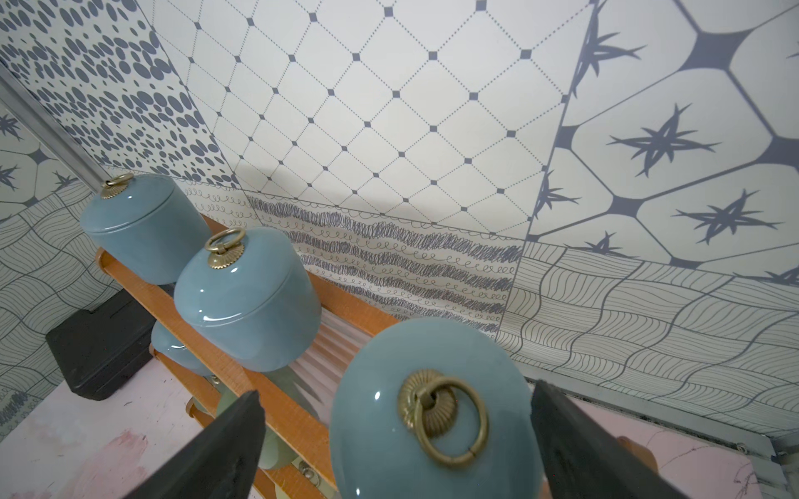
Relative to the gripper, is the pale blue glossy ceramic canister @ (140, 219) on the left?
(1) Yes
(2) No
(1)
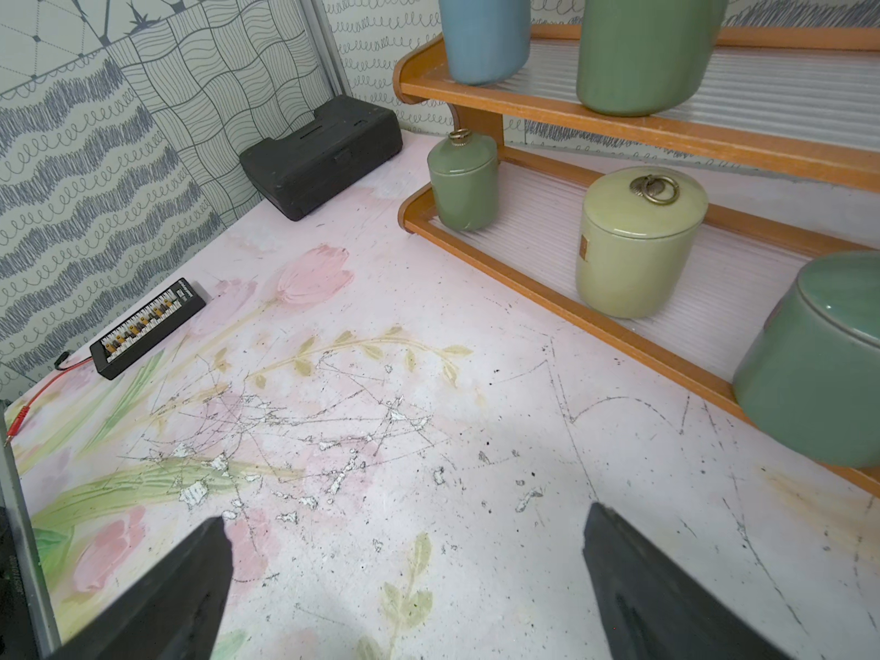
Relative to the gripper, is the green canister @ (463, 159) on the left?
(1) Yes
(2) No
(2)
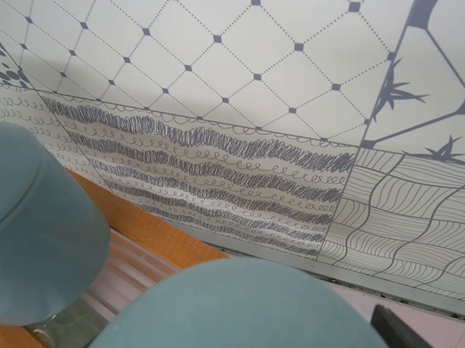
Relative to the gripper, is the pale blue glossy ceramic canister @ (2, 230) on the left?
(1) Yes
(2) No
(1)
